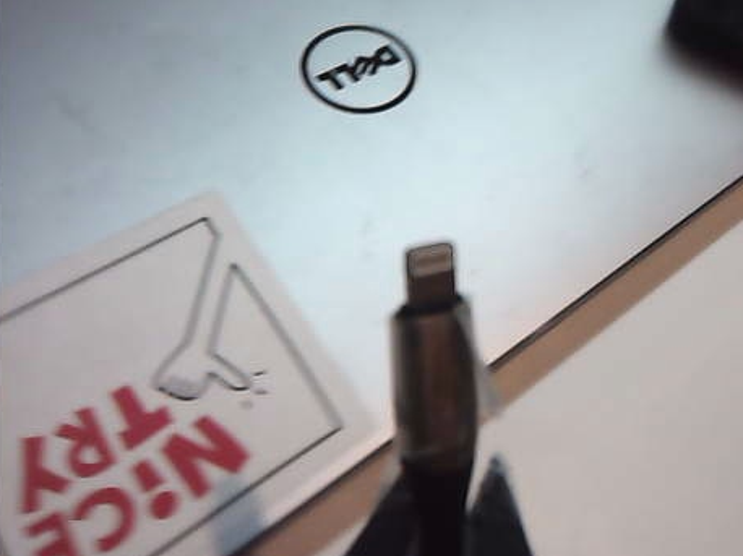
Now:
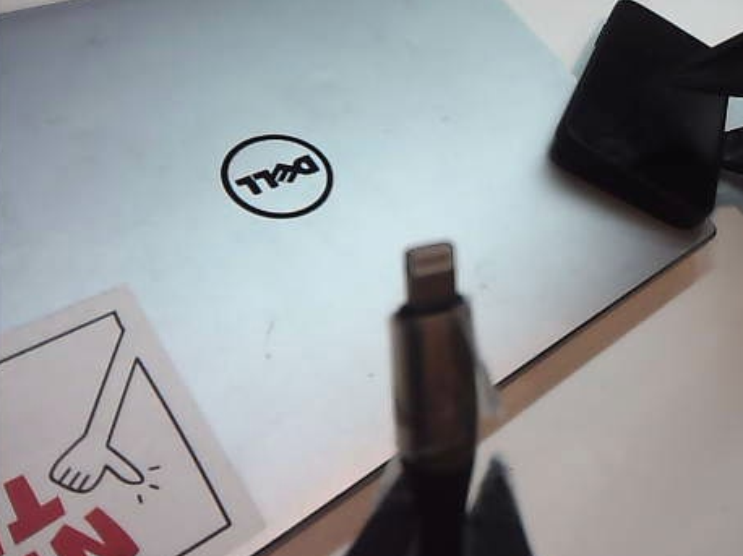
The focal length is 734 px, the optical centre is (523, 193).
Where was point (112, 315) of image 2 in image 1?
[203, 221]
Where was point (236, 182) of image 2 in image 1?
[316, 78]
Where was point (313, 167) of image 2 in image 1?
[395, 58]
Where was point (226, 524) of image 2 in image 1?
[337, 427]
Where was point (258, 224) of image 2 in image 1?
[343, 120]
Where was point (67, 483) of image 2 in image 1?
[173, 391]
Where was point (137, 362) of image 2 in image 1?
[233, 268]
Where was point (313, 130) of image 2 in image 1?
[391, 17]
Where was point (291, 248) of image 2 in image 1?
[379, 144]
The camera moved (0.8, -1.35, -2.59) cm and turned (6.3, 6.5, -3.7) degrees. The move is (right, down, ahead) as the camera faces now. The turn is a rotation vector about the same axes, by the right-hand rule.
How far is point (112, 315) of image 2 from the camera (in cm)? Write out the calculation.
In image 1: (203, 221)
Lens distortion: small
Corrected for the turn = (203, 221) rotated by (-6.3, -6.5, 3.7) degrees = (91, 282)
Shift in y = 282 − 315 = -33 px
Pixels from centre = 282 − 193 = 89 px
Depth = (focal length × move down − pixels from centre × move ahead) / shift = (734 × (-1.35) − 89 × (-2.59)) / (-33) = (-990.9 − (-230.51)) / (-33) = -760.39 / (-33) = 23.0 cm
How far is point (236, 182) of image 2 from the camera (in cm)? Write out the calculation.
In image 1: (316, 78)
Lens distortion: small
Corrected for the turn = (316, 78) rotated by (-6.3, -6.5, 3.7) degrees = (232, 141)
Shift in y = 141 − 182 = -41 px
Pixels from centre = 141 − 193 = -52 px
Depth = (focal length × move down − pixels from centre × move ahead) / shift = (734 × (-1.35) − (-52) × (-2.59)) / (-41) = (-990.9 − 134.68) / (-41) = -1125.58 / (-41) = 27.5 cm
